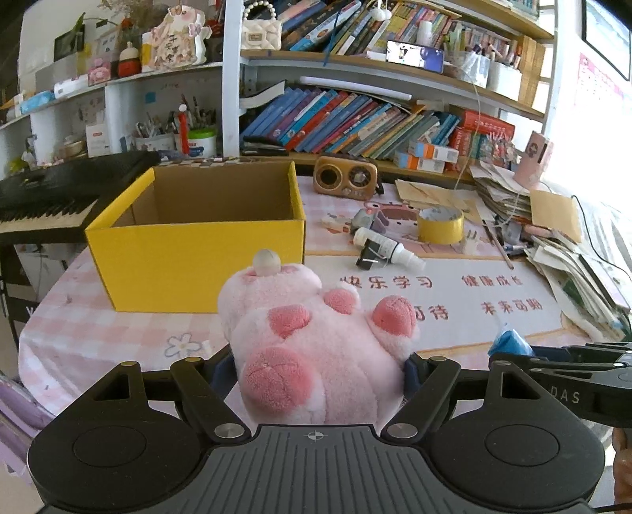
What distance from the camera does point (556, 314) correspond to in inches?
14.43

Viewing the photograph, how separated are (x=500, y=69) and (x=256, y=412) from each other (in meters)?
0.914

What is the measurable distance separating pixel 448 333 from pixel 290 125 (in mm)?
668

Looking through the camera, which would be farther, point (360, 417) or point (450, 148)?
point (450, 148)

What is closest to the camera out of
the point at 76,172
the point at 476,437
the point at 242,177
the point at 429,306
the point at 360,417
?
the point at 476,437

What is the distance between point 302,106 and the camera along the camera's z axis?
70.6cm

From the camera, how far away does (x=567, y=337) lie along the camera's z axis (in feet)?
1.067

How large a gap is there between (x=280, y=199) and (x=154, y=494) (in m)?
0.455

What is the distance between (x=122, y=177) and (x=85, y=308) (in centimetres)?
42.5

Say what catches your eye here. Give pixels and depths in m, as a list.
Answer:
- open yellow box (198, 253): 0.274 m
- pink plush toy (316, 348): 0.098 m

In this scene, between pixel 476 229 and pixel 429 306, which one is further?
pixel 476 229

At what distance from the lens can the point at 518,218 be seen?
604 mm

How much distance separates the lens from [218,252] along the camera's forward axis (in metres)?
0.276

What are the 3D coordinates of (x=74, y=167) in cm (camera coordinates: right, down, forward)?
(-74.4, -32.4, 62.7)

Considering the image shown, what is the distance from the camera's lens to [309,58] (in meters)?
0.576

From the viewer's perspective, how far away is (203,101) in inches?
32.08

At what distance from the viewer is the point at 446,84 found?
2.106ft

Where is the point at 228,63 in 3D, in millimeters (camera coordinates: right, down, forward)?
(-211, -496, 548)
